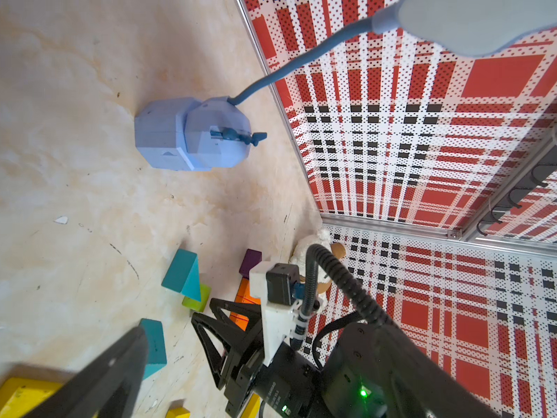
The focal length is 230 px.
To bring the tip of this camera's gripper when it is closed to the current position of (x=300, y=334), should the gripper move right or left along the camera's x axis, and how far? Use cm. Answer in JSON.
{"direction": "right", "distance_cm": 3.1}

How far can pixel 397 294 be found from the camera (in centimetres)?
82.2

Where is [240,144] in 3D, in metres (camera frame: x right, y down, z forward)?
(-0.031, -0.049, 0.185)

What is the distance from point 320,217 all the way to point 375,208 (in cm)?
18.7

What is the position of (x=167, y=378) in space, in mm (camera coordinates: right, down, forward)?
(-132, 187, 270)

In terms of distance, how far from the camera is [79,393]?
6.0 cm

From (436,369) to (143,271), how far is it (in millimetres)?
236

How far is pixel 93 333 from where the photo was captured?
0.187 meters

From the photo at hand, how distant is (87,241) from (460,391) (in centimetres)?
22.7

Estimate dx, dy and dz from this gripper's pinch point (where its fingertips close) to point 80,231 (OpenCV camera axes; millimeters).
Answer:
(-145, -33, 74)

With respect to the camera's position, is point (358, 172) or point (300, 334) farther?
point (358, 172)

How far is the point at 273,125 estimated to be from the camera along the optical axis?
45.1 cm

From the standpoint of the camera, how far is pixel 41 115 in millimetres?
141

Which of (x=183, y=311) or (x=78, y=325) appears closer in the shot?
(x=78, y=325)

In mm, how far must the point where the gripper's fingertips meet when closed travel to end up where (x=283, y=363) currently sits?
184

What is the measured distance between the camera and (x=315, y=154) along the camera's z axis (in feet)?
2.238

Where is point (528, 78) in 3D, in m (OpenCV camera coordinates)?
(0.355, -0.175, 0.363)

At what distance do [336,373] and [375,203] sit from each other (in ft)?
2.245

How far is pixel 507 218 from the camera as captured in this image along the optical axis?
67.7cm

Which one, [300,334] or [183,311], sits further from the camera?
[183,311]

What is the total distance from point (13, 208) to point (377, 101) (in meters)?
0.531

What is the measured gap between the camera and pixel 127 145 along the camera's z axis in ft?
0.642

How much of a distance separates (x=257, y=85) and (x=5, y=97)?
153 mm

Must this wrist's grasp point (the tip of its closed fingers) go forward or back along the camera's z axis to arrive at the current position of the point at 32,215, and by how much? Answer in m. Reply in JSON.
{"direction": "forward", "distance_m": 0.047}

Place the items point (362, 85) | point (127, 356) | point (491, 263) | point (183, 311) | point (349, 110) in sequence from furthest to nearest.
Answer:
point (491, 263)
point (349, 110)
point (362, 85)
point (183, 311)
point (127, 356)

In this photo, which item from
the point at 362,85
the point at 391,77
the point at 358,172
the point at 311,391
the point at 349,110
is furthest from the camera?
the point at 358,172

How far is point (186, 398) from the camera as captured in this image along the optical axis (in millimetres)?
304
